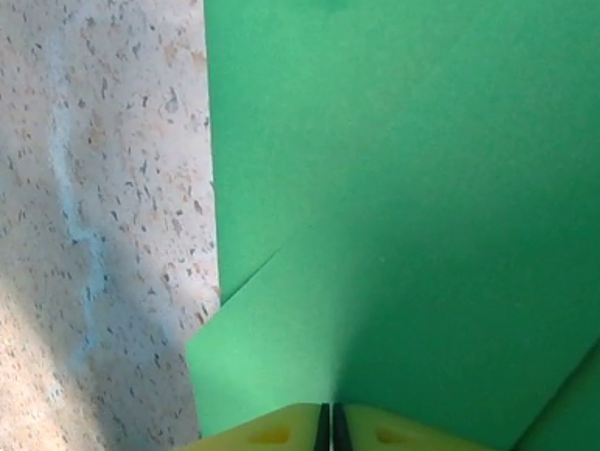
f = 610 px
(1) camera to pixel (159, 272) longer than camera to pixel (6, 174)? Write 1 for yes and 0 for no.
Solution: 0
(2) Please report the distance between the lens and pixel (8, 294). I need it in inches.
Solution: Close to 9.1 inches.
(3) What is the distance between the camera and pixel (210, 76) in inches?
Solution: About 3.8 inches.
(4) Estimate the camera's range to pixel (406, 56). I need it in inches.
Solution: Close to 2.7 inches.
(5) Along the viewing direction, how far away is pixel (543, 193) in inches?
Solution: Depth: 2.3 inches.
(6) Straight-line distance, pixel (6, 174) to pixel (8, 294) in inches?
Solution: My estimate is 2.2 inches.
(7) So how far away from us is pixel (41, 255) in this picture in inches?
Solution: Approximately 7.5 inches.
